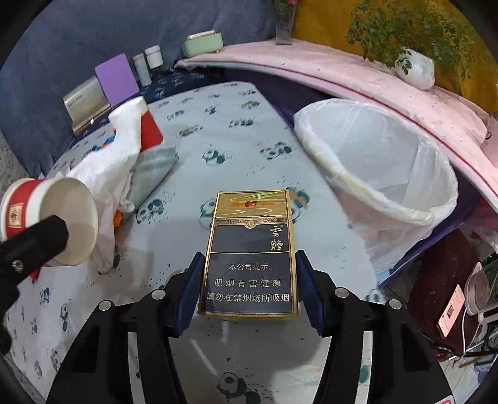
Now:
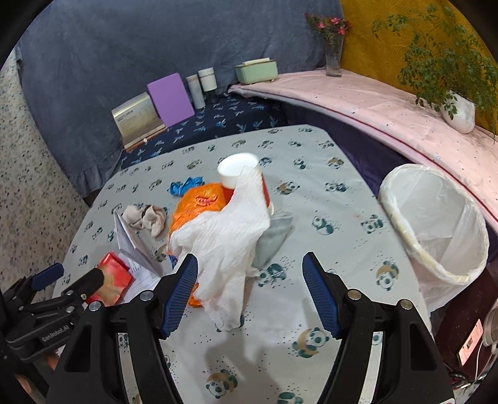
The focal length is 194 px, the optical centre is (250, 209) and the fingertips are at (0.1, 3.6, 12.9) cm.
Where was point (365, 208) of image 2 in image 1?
[271, 136]
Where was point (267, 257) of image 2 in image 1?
[147, 192]
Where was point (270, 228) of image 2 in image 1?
[147, 160]
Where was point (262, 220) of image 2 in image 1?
[132, 148]
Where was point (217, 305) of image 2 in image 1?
[97, 245]
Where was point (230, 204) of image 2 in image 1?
[113, 141]
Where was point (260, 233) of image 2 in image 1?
[129, 161]
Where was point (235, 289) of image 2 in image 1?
[105, 221]
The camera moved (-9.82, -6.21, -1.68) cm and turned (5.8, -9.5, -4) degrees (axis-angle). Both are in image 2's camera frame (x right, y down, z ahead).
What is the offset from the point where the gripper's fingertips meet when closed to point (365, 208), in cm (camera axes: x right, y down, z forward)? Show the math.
In image 1: (271, 136)
Lens distortion: too large to triangulate
Estimated depth ~ 24.7 cm
Right of the camera ~ 16.9 cm
Down from the camera ~ -0.1 cm
Offset = (right, down, depth) - fingertips = (16.9, -0.1, 24.7) - (0.1, 3.6, 12.9) = (16.8, -3.7, 11.8) cm
Between the fingers? no
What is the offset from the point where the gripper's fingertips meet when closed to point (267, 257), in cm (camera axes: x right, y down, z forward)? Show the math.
In image 1: (147, 192)
Lens distortion: too large to triangulate
Estimated depth ~ 22.1 cm
Right of the camera ~ 2.0 cm
Down from the camera ~ 5.7 cm
Offset = (right, down, depth) - fingertips = (2.0, 5.7, 22.1) - (0.1, 3.6, 12.9) = (1.9, 2.1, 9.2) cm
Between the fingers? no
